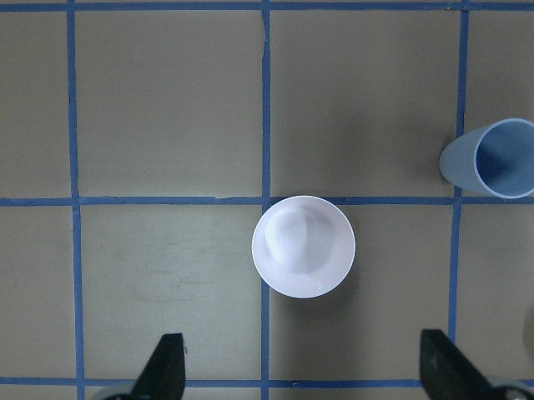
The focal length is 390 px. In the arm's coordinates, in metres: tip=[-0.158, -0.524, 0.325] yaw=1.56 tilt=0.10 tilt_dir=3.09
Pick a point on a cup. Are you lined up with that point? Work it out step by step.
Cup: at (490, 160)
Spot straight below the gripper: (280, 242)
Offset right in the image ≈ 0.252 m
Offset up in the image ≈ 0.096 m
Image right, in the arm's axes = (cos(yaw), sin(yaw)) = (cos(1.56), sin(1.56)) = (0.011, 1.000)
Image up, in the arm's axes = (-sin(yaw), cos(yaw)) = (-1.000, 0.011)
Move = offset right · image right + offset up · image up = 0.252 · (0.011, 1.000) + 0.096 · (-1.000, 0.011) = (-0.093, 0.253) m
Goal = tip + move = (-0.158, -0.524) + (-0.093, 0.253) = (-0.251, -0.271) m
Distance to move = √((-0.093)² + 0.253²) = 0.270 m
Lined up (within 0.02 m)? 0.270 ≥ 0.02, so no
